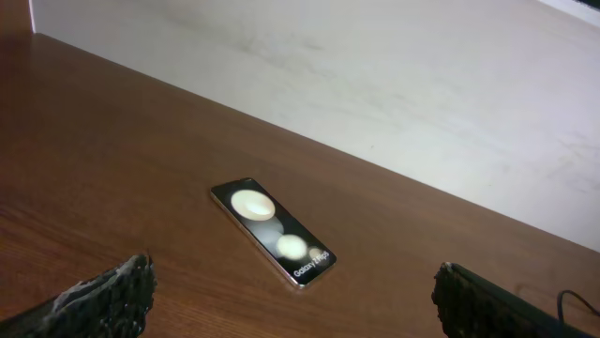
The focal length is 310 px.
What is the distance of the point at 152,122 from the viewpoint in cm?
47.5

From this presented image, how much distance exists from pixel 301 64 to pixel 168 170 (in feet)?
1.045

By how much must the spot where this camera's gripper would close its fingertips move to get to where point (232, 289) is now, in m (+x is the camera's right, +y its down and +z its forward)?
(-0.062, 0.078, 0.188)

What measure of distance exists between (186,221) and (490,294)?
12.27 inches

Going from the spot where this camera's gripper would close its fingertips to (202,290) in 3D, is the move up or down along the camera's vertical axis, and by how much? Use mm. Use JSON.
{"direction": "down", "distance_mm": 75}

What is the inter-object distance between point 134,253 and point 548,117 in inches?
27.58

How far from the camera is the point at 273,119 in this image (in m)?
0.629

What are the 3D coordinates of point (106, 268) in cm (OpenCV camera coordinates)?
(-16.5, 8.4, 25.6)

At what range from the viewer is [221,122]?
0.558 metres

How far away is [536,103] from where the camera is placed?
55.4 cm

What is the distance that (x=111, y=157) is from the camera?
0.375 m

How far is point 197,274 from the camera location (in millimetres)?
283

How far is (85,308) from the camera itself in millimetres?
66

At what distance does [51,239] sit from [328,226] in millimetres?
297

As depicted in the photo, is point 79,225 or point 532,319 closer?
point 532,319

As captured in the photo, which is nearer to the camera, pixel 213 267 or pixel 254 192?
pixel 213 267

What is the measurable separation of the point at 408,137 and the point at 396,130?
0.098 ft

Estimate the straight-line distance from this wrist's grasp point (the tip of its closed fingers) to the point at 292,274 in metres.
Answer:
0.234

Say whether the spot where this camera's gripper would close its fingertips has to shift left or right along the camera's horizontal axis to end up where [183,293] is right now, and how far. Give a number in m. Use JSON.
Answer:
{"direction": "left", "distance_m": 0.101}

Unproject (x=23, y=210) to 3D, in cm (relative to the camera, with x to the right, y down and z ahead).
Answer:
(-25.2, 3.7, 27.4)

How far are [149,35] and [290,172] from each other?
1.270 ft

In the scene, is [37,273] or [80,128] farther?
[80,128]

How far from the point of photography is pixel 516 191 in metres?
0.637

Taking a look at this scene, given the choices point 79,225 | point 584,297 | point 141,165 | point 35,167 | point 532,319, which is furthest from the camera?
point 584,297

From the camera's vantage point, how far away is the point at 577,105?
54.7cm

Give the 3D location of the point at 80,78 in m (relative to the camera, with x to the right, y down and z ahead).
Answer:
(-0.372, -0.154, 0.509)

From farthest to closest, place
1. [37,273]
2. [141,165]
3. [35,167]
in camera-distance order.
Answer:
[141,165] → [35,167] → [37,273]
